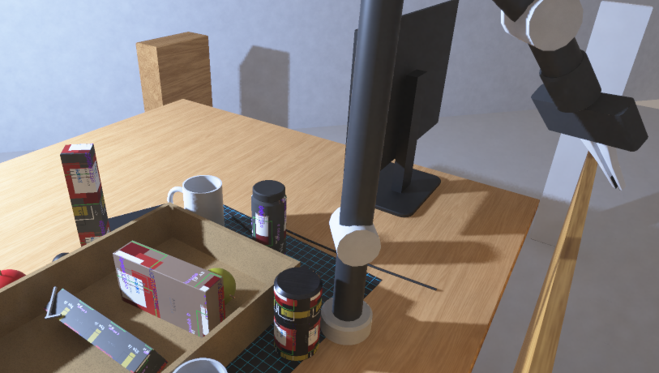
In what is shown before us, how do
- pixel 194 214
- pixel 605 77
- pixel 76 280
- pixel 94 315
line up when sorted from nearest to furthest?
pixel 94 315, pixel 76 280, pixel 194 214, pixel 605 77

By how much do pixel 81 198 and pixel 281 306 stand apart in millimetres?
415

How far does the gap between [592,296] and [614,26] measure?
1.06 meters

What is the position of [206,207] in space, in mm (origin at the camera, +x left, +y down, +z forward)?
(228, 38, 907)

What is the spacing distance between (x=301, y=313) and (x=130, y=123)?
1.00 meters

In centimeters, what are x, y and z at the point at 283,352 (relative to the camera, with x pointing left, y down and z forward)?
(6.5, 23.3, 69.2)

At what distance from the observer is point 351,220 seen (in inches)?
25.23

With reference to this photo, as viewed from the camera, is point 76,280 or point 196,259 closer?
point 76,280

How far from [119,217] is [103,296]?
228 mm

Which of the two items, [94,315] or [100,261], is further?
[100,261]

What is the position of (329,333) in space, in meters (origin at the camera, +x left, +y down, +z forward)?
(0.000, 0.217, 0.726)

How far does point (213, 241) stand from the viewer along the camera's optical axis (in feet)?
2.85

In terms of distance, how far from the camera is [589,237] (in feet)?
7.84

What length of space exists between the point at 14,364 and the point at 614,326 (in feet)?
6.38

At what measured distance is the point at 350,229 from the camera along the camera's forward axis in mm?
639

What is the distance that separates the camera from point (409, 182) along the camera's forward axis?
45.47 inches

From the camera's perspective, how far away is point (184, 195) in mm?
908

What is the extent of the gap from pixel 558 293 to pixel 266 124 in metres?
1.04

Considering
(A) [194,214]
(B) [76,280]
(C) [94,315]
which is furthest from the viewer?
(A) [194,214]

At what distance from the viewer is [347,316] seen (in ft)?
2.36

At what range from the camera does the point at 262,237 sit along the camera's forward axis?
0.86 metres

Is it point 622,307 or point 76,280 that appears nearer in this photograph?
point 76,280

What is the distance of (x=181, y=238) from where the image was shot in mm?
922
